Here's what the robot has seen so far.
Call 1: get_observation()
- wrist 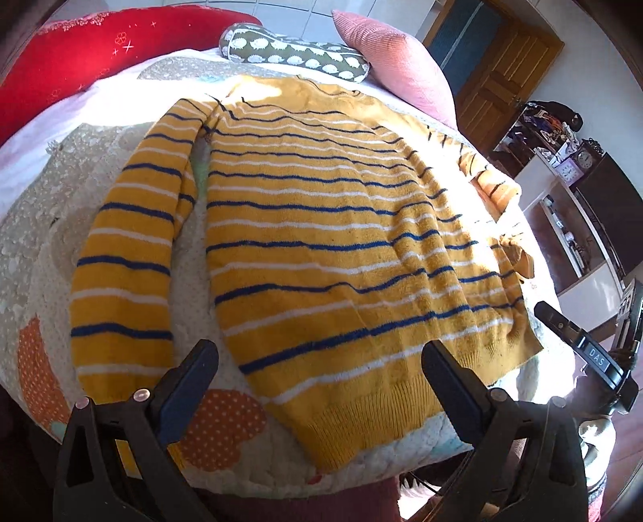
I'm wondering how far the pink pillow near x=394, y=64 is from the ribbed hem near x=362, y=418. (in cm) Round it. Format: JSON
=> {"result_cm": 68}
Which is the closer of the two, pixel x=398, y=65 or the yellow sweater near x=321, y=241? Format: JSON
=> {"result": "yellow sweater near x=321, y=241"}
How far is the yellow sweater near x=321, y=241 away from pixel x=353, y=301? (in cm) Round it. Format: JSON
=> {"result_cm": 6}
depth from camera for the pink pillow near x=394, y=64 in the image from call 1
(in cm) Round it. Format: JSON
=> {"result_cm": 43}
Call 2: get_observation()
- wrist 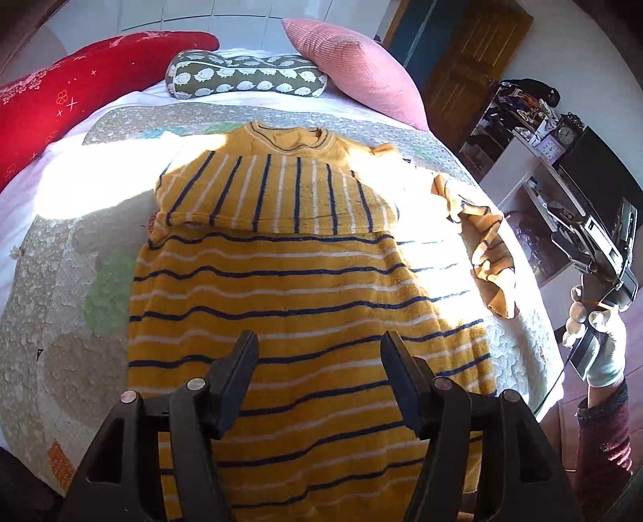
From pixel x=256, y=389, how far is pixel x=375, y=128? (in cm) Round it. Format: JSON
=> {"result_cm": 58}
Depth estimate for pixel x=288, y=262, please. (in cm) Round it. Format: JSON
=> {"result_cm": 24}
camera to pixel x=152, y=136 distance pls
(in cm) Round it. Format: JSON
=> {"result_cm": 30}
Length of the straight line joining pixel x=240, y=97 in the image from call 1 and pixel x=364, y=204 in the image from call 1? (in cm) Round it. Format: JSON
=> {"result_cm": 23}
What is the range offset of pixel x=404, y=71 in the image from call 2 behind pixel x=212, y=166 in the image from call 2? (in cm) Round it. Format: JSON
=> {"result_cm": 19}
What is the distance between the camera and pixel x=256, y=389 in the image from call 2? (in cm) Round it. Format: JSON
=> {"result_cm": 16}
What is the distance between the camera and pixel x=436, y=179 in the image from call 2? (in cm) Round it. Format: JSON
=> {"result_cm": 41}
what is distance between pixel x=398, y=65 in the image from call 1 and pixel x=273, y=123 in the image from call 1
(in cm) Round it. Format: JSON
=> {"result_cm": 43}
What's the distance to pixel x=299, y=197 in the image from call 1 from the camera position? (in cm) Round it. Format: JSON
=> {"result_cm": 21}
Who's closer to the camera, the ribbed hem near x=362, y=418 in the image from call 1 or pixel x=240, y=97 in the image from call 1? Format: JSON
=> {"result": "ribbed hem near x=362, y=418 in the image from call 1"}
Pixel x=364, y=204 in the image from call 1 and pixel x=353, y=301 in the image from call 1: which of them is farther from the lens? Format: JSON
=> {"result": "pixel x=364, y=204 in the image from call 1"}
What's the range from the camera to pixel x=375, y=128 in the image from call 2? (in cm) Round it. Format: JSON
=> {"result_cm": 51}
